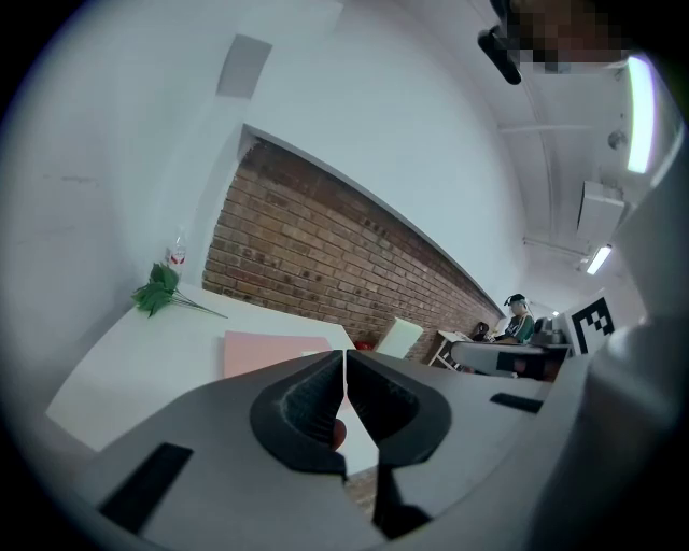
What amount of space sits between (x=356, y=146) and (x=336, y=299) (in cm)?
83.4

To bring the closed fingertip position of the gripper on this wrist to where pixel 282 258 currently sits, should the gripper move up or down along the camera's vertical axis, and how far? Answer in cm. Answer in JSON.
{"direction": "up", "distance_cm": 12.7}

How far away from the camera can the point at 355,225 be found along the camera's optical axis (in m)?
0.91

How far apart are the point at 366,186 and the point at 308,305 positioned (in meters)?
0.72

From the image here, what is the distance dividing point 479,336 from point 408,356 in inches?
63.50

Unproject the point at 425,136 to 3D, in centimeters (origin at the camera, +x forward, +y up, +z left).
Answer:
(71.5, 79.5, -48.7)

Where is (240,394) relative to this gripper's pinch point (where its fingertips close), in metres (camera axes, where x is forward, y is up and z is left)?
(-0.061, 0.006, 0.047)

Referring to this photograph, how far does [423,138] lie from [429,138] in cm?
5.1

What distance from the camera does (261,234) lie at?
0.73 meters

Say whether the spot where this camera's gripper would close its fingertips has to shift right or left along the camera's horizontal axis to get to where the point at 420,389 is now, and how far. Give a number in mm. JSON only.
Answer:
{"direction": "right", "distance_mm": 24}

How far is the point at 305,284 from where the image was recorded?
89.9 cm

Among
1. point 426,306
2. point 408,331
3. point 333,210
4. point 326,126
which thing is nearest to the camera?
point 326,126

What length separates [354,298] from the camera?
41.75 inches

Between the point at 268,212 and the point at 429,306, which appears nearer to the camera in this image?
the point at 268,212

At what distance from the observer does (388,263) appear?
1.07 m

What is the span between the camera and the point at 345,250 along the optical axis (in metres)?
0.93

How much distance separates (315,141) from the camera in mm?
555

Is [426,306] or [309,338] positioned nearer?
[309,338]

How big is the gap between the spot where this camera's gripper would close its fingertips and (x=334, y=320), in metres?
0.98

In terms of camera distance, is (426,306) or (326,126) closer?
(326,126)

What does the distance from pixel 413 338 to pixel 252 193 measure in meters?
1.32

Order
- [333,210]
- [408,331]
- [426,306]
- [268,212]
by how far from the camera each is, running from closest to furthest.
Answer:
[268,212]
[333,210]
[408,331]
[426,306]

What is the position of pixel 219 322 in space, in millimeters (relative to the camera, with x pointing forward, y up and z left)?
(434, -157, 388)

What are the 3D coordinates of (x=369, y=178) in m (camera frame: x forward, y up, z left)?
(0.693, 0.445, -0.132)

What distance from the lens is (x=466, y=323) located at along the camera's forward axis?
201.3 cm

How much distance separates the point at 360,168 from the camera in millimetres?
661

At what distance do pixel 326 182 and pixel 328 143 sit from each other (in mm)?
210
